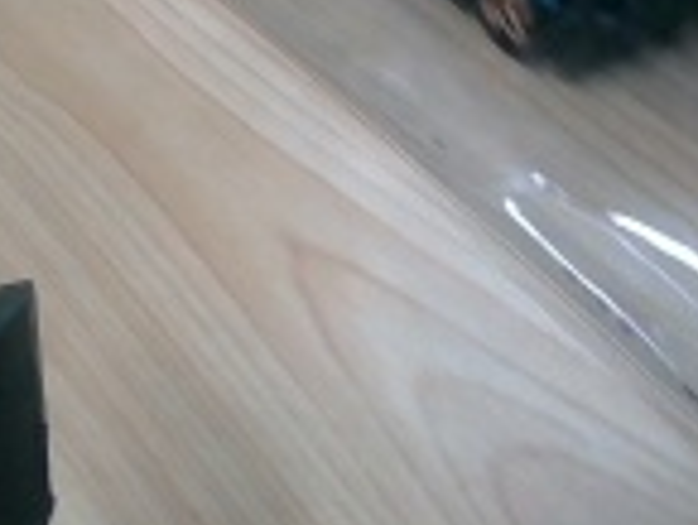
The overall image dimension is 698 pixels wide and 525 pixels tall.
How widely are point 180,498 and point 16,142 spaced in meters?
0.078

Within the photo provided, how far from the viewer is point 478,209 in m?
0.161

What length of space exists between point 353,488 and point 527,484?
22mm

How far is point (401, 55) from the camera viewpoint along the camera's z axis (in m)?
0.185

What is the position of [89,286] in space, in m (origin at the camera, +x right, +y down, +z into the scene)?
(-0.040, 0.004, 0.162)

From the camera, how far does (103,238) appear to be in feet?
0.550

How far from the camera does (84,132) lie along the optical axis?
0.183m

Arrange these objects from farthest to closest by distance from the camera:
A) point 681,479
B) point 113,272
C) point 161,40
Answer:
point 161,40, point 113,272, point 681,479

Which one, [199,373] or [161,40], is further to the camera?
[161,40]

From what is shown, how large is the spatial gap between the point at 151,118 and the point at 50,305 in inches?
1.59

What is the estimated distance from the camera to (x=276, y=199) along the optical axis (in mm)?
168

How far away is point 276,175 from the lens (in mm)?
171

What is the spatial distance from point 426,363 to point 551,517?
0.028 meters

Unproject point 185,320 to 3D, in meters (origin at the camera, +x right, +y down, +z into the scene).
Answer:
(-0.024, 0.009, 0.155)

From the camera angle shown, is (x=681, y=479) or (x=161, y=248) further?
(x=161, y=248)

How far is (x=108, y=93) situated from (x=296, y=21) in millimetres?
37

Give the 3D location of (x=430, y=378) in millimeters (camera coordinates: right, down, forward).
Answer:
(11, 16, 144)

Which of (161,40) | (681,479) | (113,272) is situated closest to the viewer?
(681,479)

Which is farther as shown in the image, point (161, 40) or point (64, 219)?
point (161, 40)

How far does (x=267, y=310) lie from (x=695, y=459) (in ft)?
0.207

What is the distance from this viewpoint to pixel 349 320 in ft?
0.498

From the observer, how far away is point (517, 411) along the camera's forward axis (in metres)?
0.139

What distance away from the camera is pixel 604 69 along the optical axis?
6.92 inches
